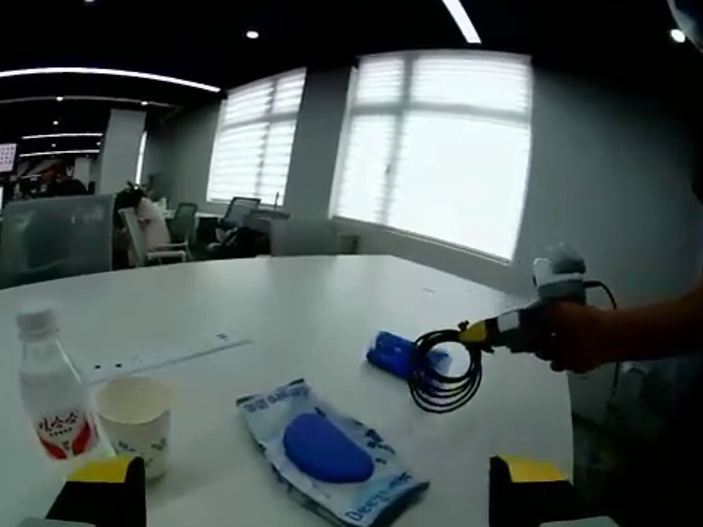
In the comparison between the spot at pixel (411, 102) and the spot at pixel (273, 106), the closer to the camera is the spot at pixel (411, 102).
The estimated depth of the spot at pixel (545, 141) from the camera is 1.7 meters.
As for the spot at pixel (110, 198) and the spot at pixel (413, 94), the farther away is the spot at pixel (413, 94).
In this image, the depth of the spot at pixel (401, 234) is roughly 2.5 meters.
The camera sees the spot at pixel (543, 281) at a depth of 0.3 meters.
As the crow flies, the spot at pixel (411, 102) to the spot at pixel (401, 234) is 1.1 meters.
